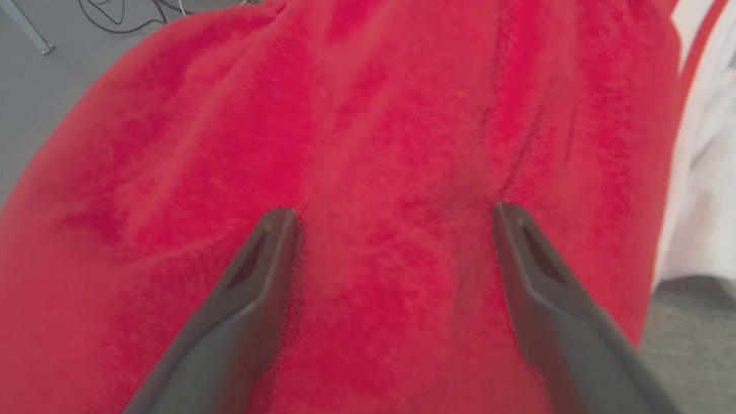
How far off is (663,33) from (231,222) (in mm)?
110

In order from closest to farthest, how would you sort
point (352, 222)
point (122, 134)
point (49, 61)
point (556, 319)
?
point (556, 319)
point (352, 222)
point (122, 134)
point (49, 61)

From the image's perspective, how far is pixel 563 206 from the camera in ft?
0.350

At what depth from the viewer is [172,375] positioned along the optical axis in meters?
0.070

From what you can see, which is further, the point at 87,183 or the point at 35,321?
the point at 87,183

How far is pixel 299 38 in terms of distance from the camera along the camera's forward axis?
0.119m

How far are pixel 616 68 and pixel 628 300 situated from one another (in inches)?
2.13

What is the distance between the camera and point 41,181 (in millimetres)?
114

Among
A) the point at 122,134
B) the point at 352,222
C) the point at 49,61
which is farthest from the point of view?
the point at 49,61

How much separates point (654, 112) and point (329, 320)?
87 millimetres

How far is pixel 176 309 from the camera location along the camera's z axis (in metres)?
0.097

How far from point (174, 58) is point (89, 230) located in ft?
0.211

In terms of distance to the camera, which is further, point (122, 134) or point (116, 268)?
point (122, 134)

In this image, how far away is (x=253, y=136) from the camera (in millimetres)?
111

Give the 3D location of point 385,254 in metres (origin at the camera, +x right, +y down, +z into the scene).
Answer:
(0.003, 0.009, 0.094)

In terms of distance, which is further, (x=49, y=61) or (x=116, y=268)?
(x=49, y=61)

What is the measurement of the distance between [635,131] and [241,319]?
93mm

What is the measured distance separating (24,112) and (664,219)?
55.70 inches

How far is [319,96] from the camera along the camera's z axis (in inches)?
4.47

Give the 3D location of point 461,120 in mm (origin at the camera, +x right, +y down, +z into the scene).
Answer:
(20, -18, 104)

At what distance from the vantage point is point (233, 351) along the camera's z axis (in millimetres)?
74

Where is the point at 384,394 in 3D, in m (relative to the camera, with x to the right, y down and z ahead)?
(0.003, 0.033, 0.090)

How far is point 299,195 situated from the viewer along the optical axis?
10.5cm
